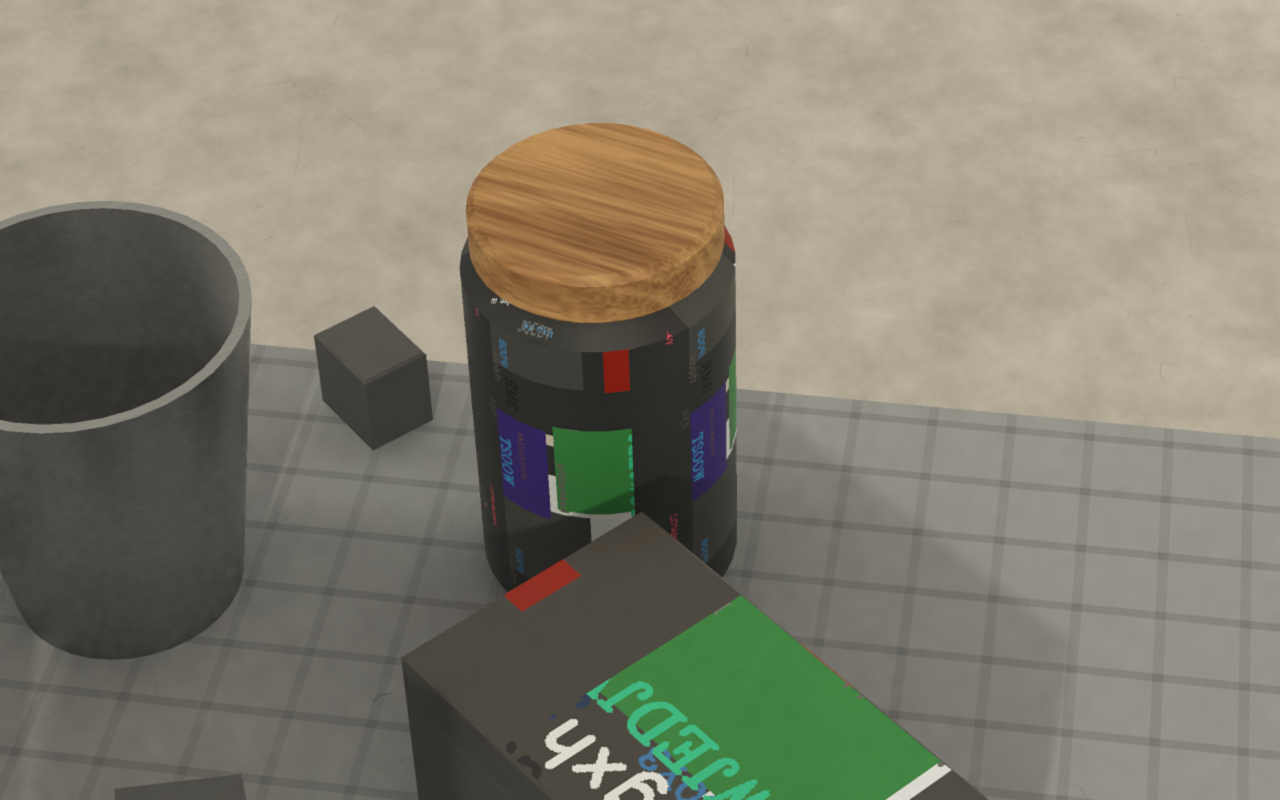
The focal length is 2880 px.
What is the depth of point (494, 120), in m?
1.966
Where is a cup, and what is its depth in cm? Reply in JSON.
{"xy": [144, 479], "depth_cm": 70.0}
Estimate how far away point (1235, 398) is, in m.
1.742
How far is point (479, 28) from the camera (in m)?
2.045
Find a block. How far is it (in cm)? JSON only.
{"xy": [373, 377], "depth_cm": 79.1}
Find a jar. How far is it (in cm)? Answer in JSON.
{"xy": [600, 346], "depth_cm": 68.2}
